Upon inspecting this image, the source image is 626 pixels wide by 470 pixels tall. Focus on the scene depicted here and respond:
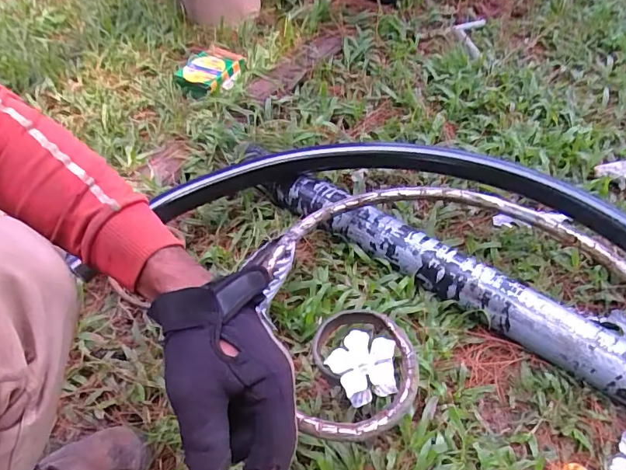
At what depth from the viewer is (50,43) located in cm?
138.9

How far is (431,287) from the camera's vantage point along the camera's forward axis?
66.7 cm

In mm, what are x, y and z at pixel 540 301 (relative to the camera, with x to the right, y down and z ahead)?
(316, 93, 591)

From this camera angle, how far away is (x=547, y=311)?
583 mm

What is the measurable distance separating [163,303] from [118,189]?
0.103 m

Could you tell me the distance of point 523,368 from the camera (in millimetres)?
590

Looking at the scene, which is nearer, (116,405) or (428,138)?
(116,405)

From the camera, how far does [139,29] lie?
1.405 metres

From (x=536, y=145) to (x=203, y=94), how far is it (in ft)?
2.479

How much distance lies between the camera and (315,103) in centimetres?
105.7

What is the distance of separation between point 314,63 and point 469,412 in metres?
0.910

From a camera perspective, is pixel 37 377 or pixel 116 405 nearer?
pixel 37 377

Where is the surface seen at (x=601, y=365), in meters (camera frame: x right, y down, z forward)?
(0.370, 0.168, 0.535)

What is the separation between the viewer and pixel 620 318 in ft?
2.034

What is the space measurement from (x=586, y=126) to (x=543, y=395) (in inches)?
23.17

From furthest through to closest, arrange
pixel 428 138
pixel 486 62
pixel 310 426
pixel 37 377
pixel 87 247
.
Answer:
pixel 486 62
pixel 428 138
pixel 310 426
pixel 87 247
pixel 37 377

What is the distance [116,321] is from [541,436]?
0.654 meters

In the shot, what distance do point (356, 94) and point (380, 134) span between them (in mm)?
164

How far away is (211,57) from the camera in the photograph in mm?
1205

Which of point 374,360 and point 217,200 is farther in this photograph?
point 217,200

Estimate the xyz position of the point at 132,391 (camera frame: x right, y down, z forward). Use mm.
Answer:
(-259, 228, 637)

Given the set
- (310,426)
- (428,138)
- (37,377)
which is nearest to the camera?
(37,377)

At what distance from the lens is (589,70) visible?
1.028 meters
